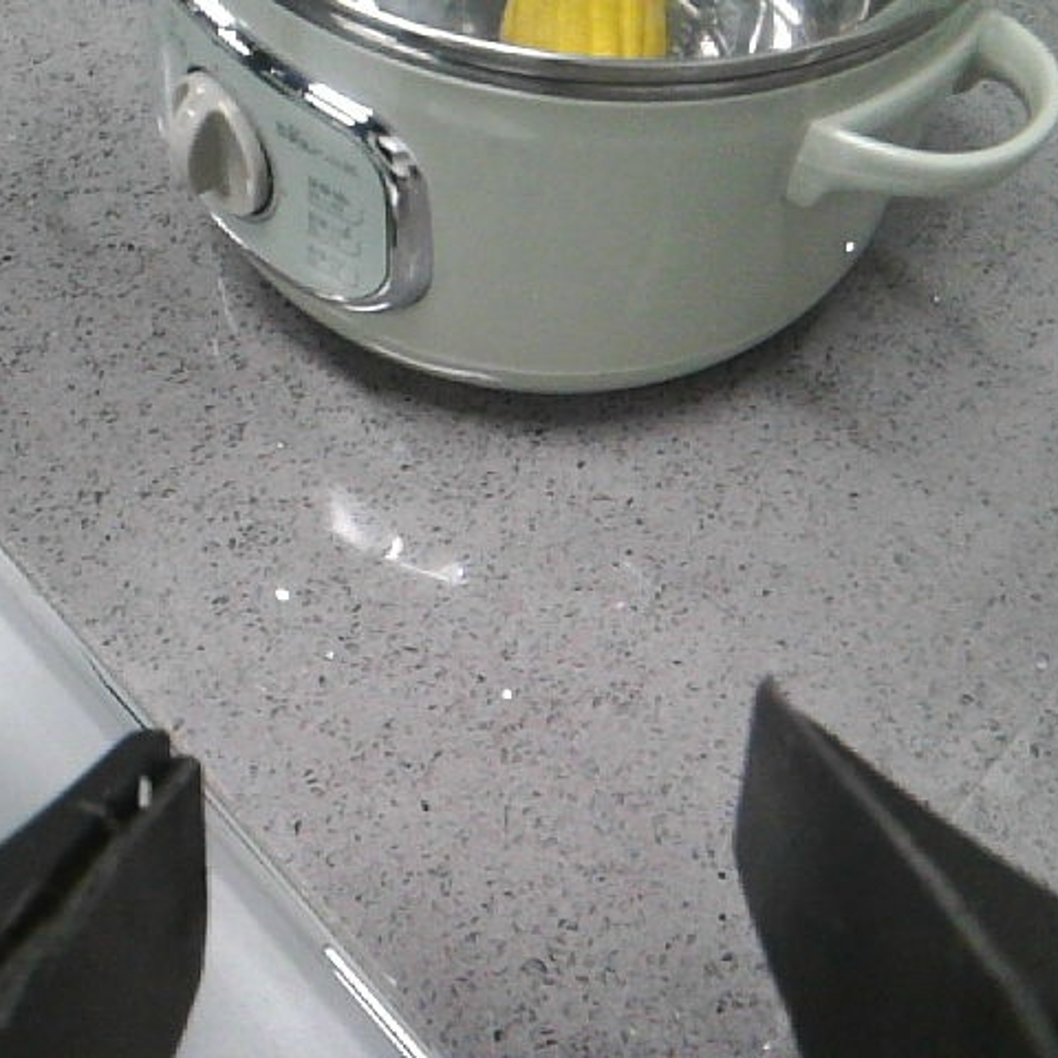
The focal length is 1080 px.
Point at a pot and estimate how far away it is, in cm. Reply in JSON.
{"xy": [503, 214], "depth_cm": 27.3}
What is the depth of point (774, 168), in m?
0.27
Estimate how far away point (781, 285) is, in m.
0.32
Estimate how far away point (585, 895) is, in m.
0.29
